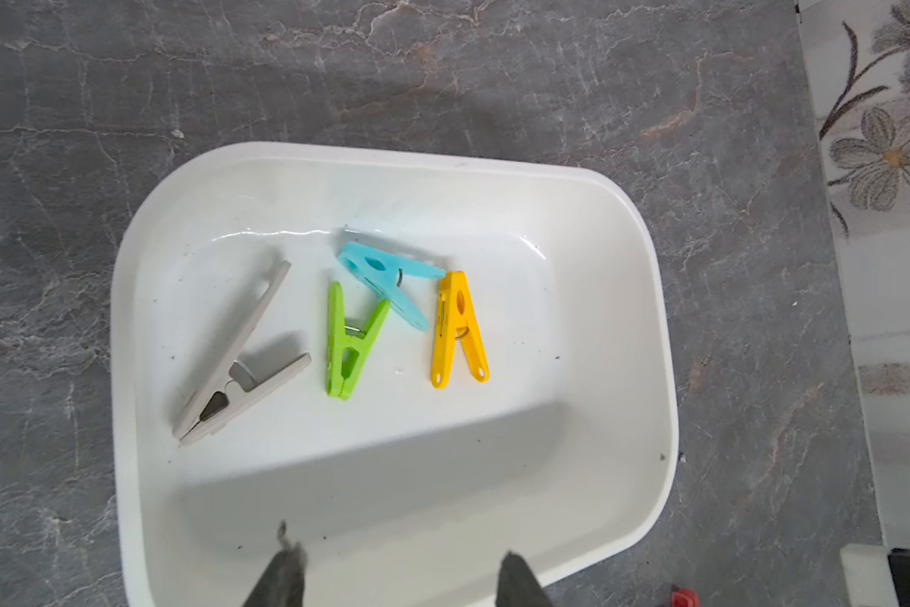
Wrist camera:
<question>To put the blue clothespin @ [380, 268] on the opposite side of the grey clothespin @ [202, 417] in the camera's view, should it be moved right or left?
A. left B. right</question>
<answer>A</answer>
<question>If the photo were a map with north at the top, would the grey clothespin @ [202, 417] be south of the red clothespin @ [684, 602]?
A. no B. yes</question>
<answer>A</answer>
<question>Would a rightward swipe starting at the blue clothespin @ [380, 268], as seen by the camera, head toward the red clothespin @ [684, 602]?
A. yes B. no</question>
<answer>A</answer>
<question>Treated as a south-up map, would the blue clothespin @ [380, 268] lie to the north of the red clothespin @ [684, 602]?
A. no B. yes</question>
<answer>A</answer>
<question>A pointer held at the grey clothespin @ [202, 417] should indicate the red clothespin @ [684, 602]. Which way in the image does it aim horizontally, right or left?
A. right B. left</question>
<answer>A</answer>
